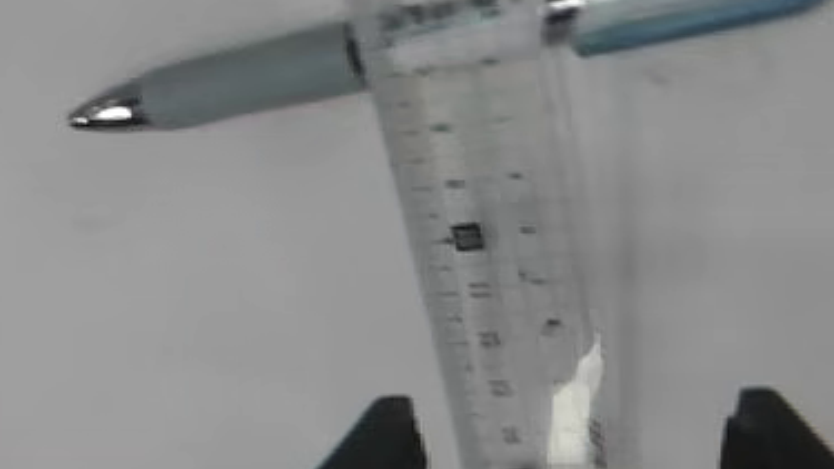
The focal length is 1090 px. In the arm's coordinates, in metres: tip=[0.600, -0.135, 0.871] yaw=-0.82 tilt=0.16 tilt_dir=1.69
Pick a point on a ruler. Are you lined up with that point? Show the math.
Ruler: at (457, 105)
Spot straight below the gripper: (614, 198)
Gap right in the picture ≈ -0.027 m
Gap up in the picture ≈ 0.017 m
Picture right, in the arm's axes = (cos(yaw), sin(yaw)) = (cos(-0.82), sin(-0.82)) = (0.682, -0.731)
Picture up, in the arm's axes = (-sin(yaw), cos(yaw)) = (0.731, 0.682)
Move = gap right * picture right + gap up * picture up = -0.027 * (0.682, -0.731) + 0.017 * (0.731, 0.682) = (-0.006, 0.031) m
New position = tip + move = (0.600, -0.135) + (-0.006, 0.031) = (0.594, -0.104) m
Distance to move = sqrt((-0.006)^2 + 0.031^2) = 0.032 m
Lined up (within 0.02 m)? 0.032 >= 0.02, so no
